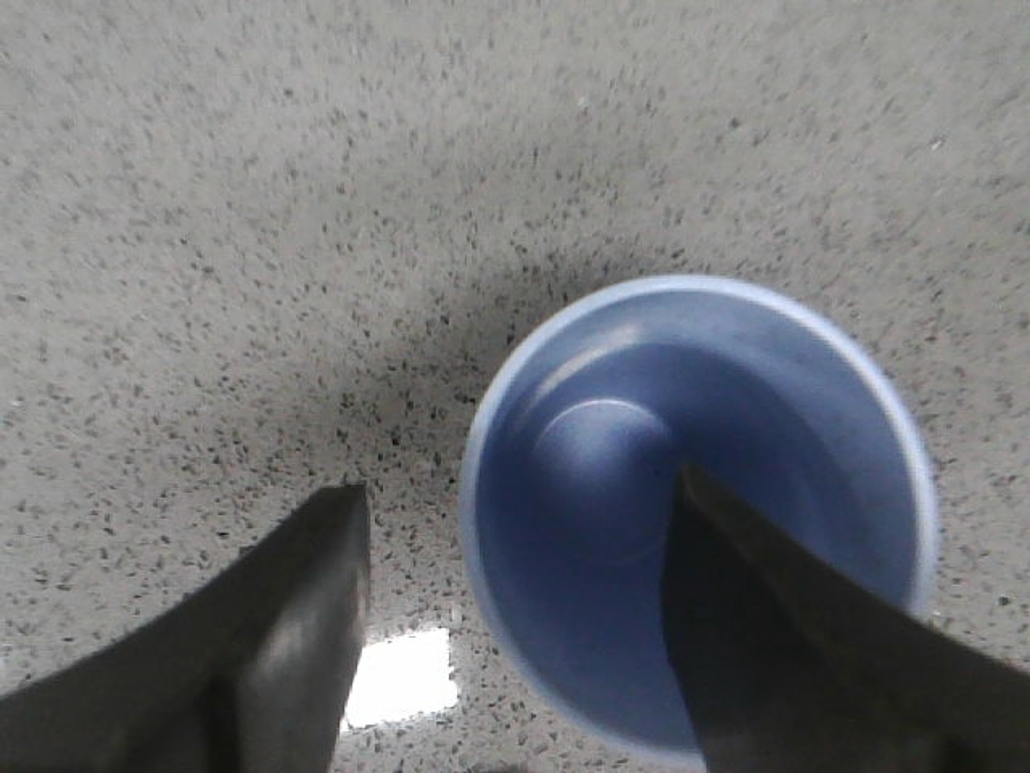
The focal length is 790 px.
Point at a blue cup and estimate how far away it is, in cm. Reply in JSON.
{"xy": [660, 374], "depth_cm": 20.5}
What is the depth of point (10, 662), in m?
0.223
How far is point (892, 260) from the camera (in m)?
0.245
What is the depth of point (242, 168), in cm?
24.4
